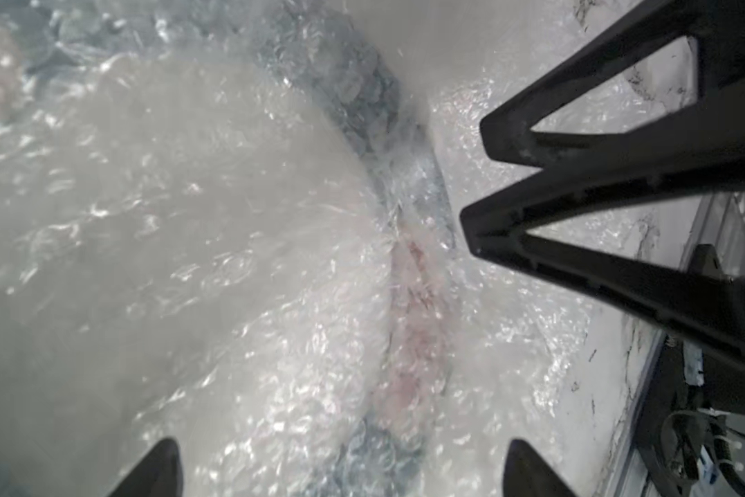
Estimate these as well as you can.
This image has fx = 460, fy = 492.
Operator: How does the arm need to move the fingertips, in the gripper frame, to reach the wrapped plate near (144, 237)? Roughly is fine. Spell it out.
Robot: left: five centimetres, up: two centimetres, forward: five centimetres
